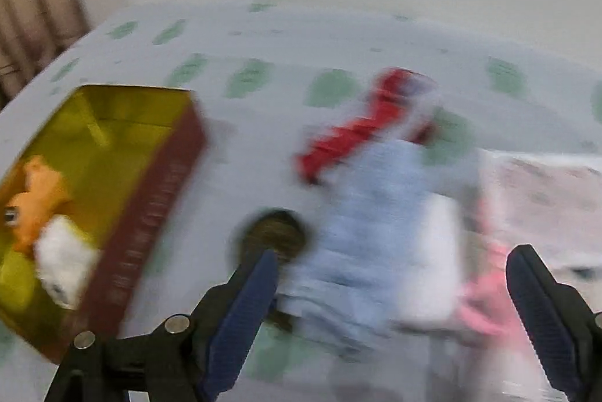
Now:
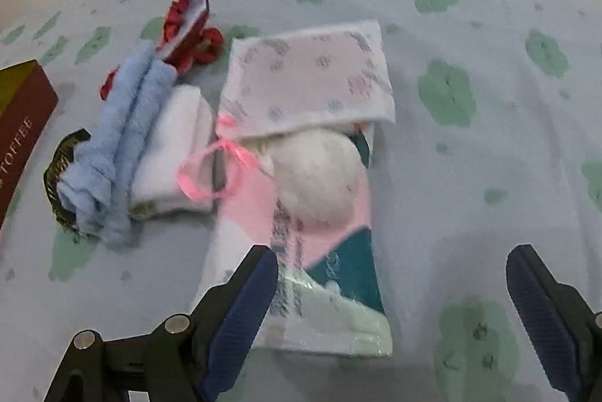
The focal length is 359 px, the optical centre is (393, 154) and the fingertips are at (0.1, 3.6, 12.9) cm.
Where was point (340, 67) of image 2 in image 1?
[599, 212]
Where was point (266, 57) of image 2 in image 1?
[528, 185]
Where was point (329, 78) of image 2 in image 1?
[590, 220]
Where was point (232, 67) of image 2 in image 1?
[486, 183]
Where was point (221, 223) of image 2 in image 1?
[503, 355]
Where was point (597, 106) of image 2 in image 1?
out of view
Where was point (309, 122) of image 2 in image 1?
[584, 264]
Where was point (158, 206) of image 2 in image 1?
[419, 326]
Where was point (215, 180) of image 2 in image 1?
[487, 308]
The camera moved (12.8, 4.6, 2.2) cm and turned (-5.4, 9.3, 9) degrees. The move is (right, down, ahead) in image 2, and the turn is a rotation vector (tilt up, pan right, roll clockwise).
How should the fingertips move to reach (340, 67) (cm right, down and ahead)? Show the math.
In image 1: (599, 212)
Lens distortion: too large to triangulate
Depth by eye: about 19.4 cm
Right of the camera = (x - centre x) * depth / focal length = (340 - 393) * 19.4 / 359 = -2.9 cm
Down from the camera = (y - centre y) * depth / focal length = (67 - 154) * 19.4 / 359 = -4.7 cm
From the fingertips = (right, down, depth) - fingertips = (-2.9, -4.7, 19.4) - (0.1, 3.6, 12.9) = (-3.0, -8.3, 6.5) cm
Is that point where the fingertips would close? no
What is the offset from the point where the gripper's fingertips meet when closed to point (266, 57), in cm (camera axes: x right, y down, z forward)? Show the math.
In image 1: (528, 185)
Lens distortion: too large to triangulate
Depth by eye: about 20.5 cm
Right of the camera: about -7.8 cm
Down from the camera: about -5.9 cm
From the fingertips = (right, down, depth) - fingertips = (-7.8, -5.9, 20.5) - (0.1, 3.6, 12.9) = (-7.9, -9.5, 7.6) cm
Is that point where the fingertips would close? no
